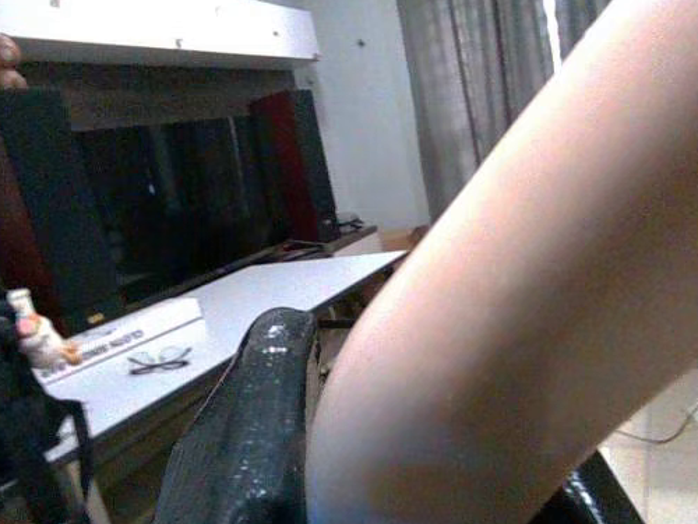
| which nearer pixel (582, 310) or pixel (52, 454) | Pixel (582, 310) |
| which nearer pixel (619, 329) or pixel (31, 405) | Pixel (619, 329) |
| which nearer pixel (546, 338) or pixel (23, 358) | Pixel (546, 338) |
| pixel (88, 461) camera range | 32 inches |
